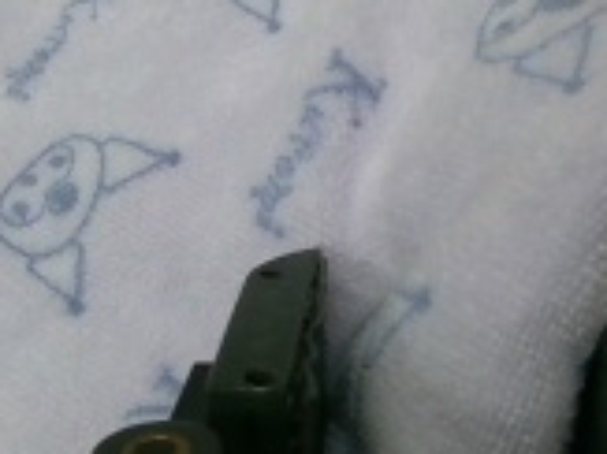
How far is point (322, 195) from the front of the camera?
3.67 inches

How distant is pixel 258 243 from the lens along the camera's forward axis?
94 millimetres

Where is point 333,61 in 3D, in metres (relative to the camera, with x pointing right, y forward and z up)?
(0.005, 0.117, 0.024)

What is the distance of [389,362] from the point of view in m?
0.077

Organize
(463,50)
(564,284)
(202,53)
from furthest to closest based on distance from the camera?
(202,53) → (463,50) → (564,284)

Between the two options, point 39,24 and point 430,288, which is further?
point 39,24

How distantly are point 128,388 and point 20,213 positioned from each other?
37mm

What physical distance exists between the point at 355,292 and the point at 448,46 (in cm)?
4.2

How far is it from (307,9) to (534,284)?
6.7 cm

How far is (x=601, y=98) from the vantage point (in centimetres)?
9.0

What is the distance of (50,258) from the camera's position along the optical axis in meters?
0.107

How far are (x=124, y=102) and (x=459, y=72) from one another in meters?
0.053

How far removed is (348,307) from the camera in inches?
3.31

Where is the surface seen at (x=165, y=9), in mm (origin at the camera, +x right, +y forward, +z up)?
(-22, 136, 35)

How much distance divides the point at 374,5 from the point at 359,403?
0.065m

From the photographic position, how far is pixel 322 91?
11.5 centimetres

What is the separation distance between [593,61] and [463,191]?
2.8 cm

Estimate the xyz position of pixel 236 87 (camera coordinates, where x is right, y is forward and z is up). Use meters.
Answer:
(-0.010, 0.122, 0.021)

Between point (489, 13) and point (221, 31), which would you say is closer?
point (489, 13)

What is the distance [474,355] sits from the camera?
2.90 inches

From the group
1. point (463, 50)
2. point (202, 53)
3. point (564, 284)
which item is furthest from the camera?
point (202, 53)

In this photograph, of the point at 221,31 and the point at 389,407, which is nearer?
the point at 389,407

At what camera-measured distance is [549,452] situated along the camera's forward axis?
74mm
